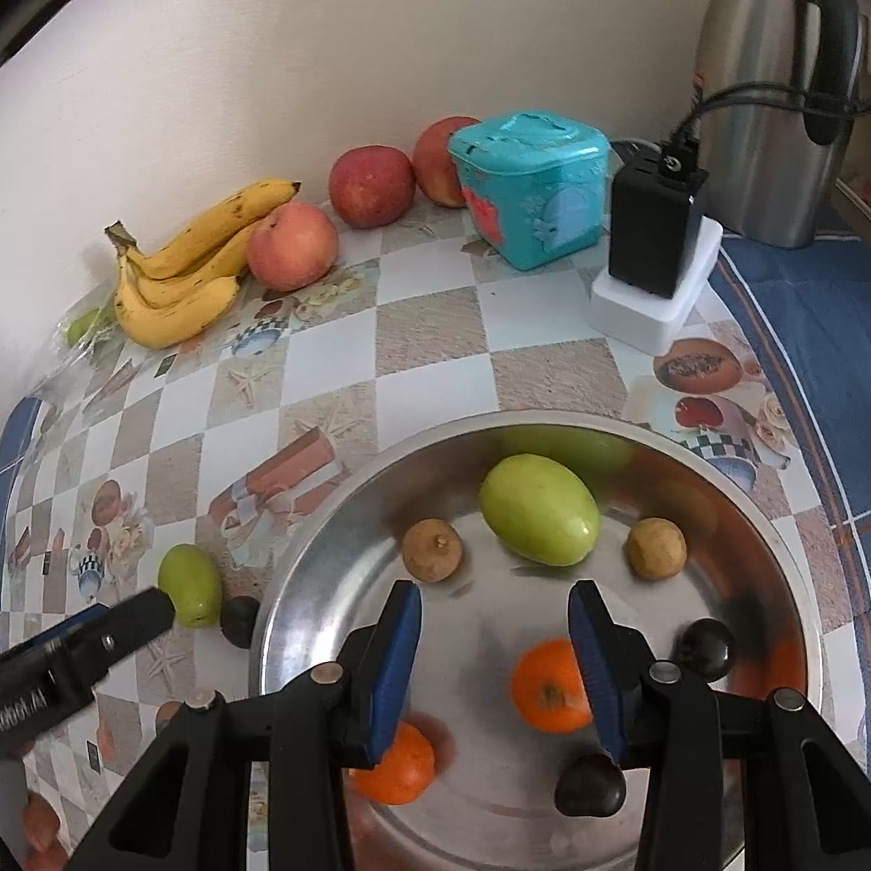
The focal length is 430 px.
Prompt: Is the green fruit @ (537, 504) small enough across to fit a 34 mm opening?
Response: No

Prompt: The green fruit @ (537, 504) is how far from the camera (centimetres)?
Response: About 15.8 cm

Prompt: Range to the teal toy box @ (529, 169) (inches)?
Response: About 7.1 in

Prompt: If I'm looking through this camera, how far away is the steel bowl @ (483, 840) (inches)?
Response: About 5.5 in

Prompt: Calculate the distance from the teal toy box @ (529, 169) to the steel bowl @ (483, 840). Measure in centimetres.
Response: About 32.2 cm

